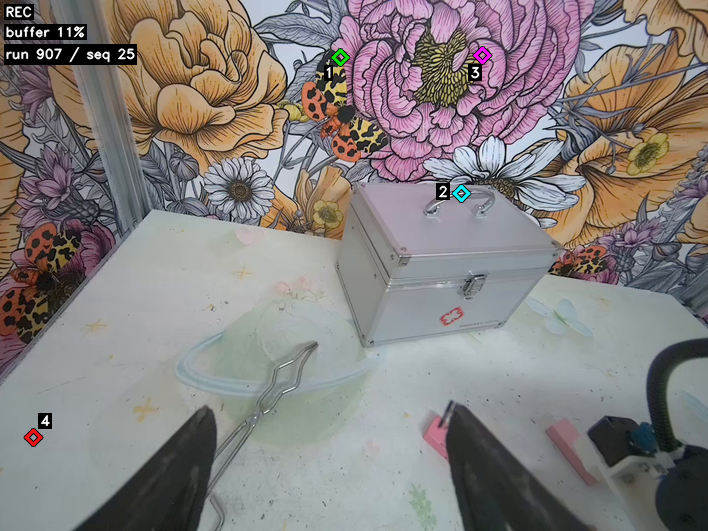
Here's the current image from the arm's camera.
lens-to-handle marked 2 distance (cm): 40.3
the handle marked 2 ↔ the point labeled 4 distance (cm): 52.9
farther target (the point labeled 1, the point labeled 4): point labeled 1
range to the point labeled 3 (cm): 42.4
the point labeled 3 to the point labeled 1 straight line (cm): 20.0
